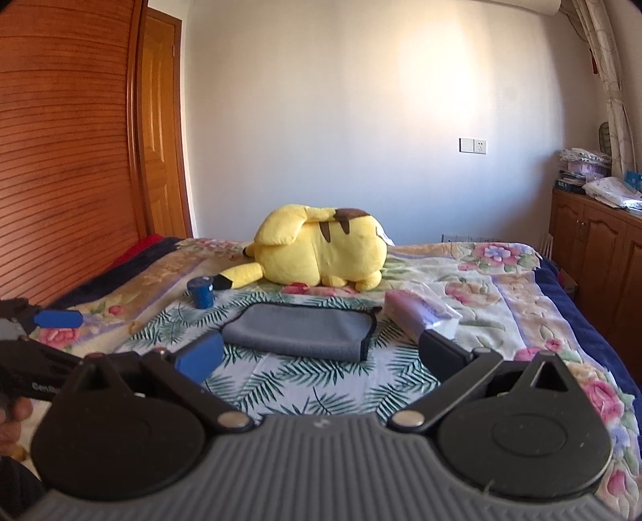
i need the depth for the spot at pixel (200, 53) 1.58 m
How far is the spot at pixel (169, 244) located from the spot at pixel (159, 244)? 0.04 m
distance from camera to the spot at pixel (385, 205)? 1.74 m
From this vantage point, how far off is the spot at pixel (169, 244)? 1.06 m
